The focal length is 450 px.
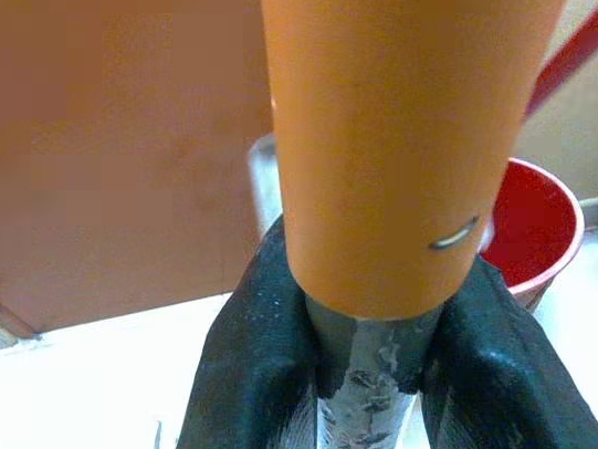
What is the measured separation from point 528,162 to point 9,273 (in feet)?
3.162

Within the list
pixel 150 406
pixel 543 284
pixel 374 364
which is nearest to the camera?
pixel 374 364

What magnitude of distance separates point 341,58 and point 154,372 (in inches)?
36.51

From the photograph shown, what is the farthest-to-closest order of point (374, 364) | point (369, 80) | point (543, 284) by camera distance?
point (543, 284) → point (374, 364) → point (369, 80)

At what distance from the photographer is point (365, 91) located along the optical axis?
0.048 metres

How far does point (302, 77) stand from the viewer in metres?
0.051

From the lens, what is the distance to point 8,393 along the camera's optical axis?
92.2 centimetres

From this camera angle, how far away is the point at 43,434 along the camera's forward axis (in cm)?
84.8

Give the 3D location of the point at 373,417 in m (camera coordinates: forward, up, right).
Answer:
(0.082, -0.035, 0.013)

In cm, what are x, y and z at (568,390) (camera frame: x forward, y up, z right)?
(5.9, -2.2, 3.6)

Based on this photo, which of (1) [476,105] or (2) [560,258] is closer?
(1) [476,105]

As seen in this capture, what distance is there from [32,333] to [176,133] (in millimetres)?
621

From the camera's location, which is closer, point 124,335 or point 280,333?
point 280,333

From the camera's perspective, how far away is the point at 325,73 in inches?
1.91

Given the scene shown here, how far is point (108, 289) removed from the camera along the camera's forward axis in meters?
0.904

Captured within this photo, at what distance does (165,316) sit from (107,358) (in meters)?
0.133

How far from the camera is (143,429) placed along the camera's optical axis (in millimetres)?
809

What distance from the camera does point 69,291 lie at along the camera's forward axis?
89.7 centimetres

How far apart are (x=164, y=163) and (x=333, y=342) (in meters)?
0.670

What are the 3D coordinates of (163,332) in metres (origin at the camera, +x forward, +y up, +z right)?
(0.932, -0.218, -0.274)

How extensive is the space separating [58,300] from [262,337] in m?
0.983

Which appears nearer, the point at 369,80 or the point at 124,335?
the point at 369,80

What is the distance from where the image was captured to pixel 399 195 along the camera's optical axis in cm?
5.6
